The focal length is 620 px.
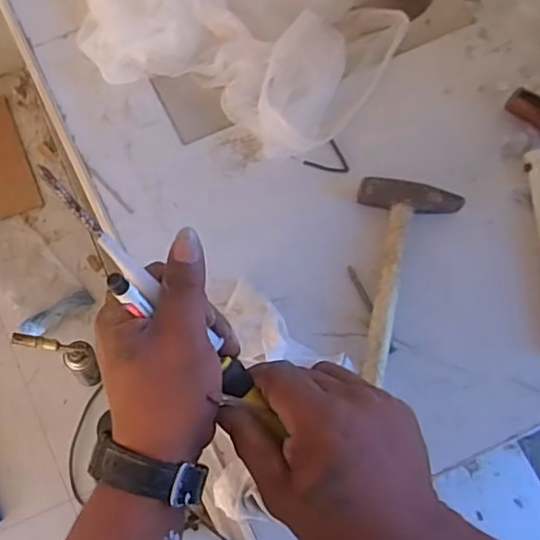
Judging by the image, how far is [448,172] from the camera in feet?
2.289

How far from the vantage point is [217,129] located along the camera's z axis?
2.232 feet

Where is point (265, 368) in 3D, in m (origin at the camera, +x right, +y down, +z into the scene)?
(-0.004, 0.057, 0.348)

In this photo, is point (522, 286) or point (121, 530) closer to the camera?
point (121, 530)

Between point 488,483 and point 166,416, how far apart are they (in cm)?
124.3

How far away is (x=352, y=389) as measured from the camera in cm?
33.9

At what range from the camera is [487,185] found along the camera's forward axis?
0.687m

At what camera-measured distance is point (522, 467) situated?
1.378m

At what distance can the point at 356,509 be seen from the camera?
0.305 m

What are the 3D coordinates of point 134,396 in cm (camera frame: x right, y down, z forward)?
(-7.2, 6.7, 31.2)

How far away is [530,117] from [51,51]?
51.6cm

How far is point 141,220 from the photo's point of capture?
0.636 meters

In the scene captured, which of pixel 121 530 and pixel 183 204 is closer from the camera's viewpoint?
pixel 121 530

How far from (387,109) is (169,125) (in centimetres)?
23.9

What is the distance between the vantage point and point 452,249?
0.645m

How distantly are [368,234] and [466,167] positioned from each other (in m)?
0.134

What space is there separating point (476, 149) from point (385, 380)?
27.6 centimetres

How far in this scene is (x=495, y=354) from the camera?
0.619m

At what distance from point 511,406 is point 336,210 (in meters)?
0.250

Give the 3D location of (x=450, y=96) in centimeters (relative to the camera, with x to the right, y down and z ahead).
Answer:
(18.5, -18.1, 73.9)
